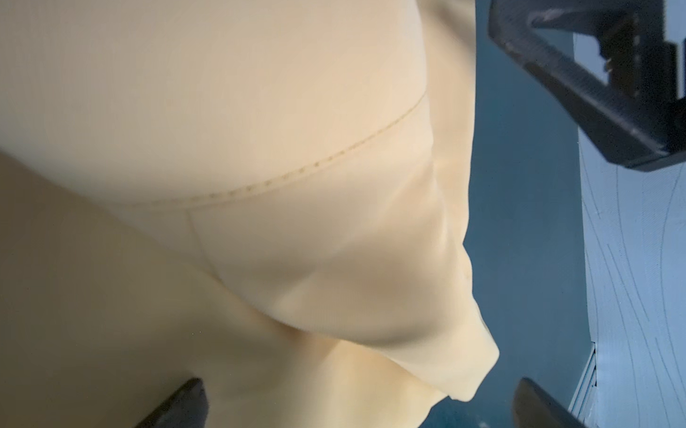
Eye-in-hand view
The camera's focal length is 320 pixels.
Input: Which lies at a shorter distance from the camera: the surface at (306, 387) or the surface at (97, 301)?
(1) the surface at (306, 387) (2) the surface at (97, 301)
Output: (2) the surface at (97, 301)
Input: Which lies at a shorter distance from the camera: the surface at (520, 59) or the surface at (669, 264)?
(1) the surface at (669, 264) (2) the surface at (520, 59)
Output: (2) the surface at (520, 59)
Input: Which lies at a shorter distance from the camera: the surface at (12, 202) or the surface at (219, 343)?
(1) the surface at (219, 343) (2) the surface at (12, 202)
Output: (2) the surface at (12, 202)
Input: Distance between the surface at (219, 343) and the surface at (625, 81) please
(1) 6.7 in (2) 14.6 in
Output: (1) 6.7 in
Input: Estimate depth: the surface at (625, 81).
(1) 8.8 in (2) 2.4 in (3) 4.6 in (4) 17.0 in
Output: (3) 4.6 in
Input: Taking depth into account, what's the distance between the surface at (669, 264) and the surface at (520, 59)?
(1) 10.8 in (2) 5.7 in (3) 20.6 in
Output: (3) 20.6 in
